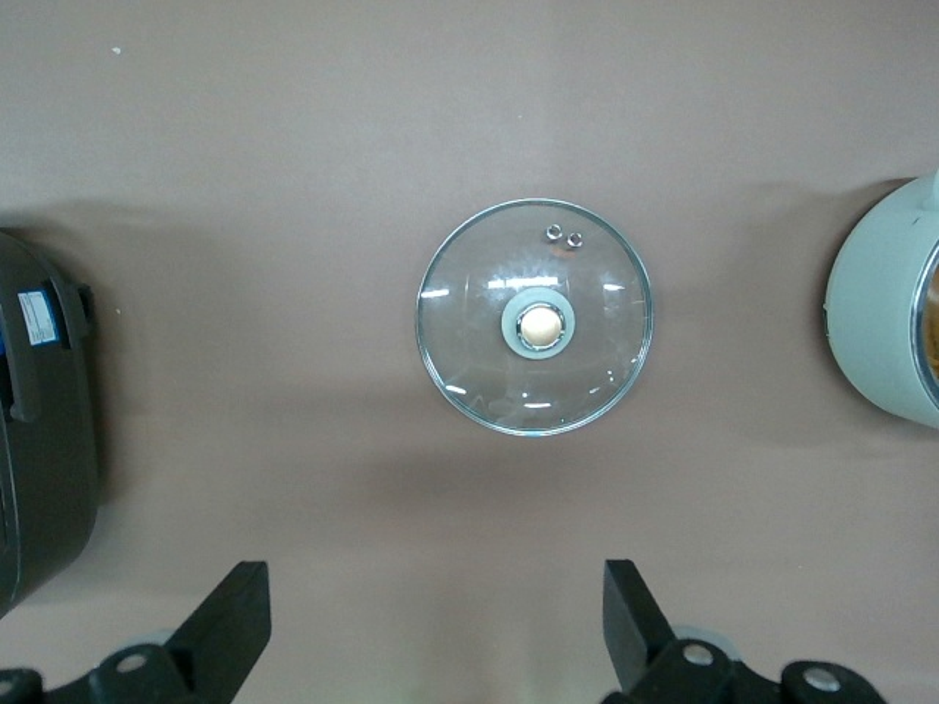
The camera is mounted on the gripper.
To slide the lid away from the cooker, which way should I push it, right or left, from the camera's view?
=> right
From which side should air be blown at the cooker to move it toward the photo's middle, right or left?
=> left
